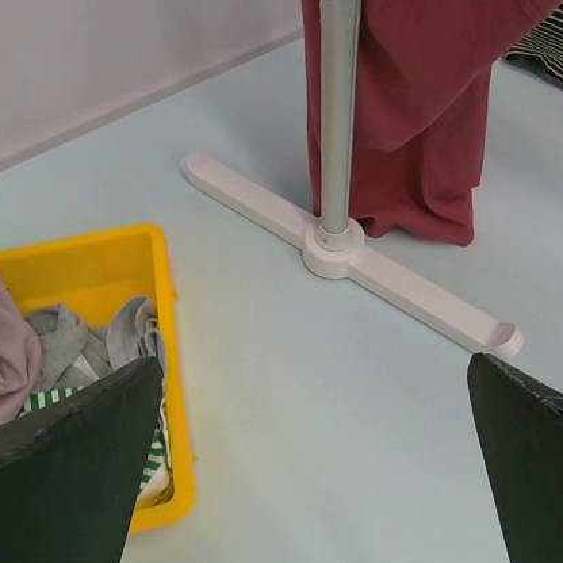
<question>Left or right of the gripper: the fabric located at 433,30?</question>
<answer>Right</answer>
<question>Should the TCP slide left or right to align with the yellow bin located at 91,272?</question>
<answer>Left</answer>
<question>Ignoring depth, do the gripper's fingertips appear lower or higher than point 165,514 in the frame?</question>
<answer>Higher</answer>
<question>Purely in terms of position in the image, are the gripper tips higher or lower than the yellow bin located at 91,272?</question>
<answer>Lower</answer>
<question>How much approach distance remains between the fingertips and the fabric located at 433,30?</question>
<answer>Approximately 0.244 meters</answer>
